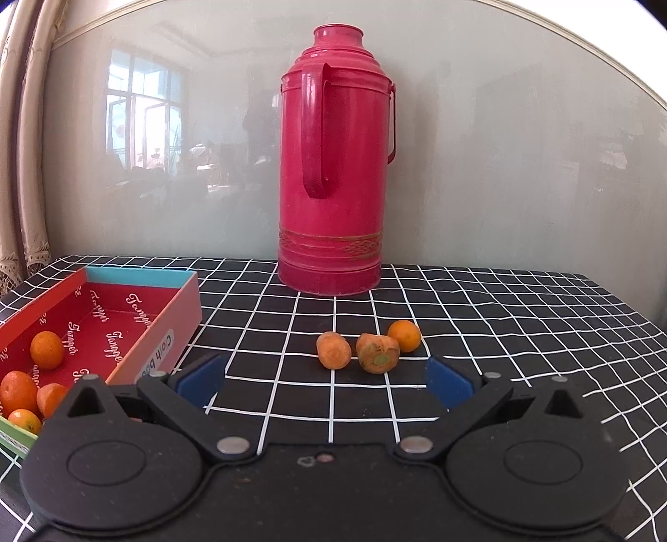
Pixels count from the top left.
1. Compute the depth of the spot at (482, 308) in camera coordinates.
Around 37.6 cm
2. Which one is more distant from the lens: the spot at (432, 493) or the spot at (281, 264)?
The spot at (281, 264)
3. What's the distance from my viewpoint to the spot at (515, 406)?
Around 7.3 cm
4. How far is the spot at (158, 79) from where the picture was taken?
Around 41.6 cm
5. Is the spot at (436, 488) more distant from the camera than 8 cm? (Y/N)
N
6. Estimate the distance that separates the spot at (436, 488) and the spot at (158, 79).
Around 64.3 cm
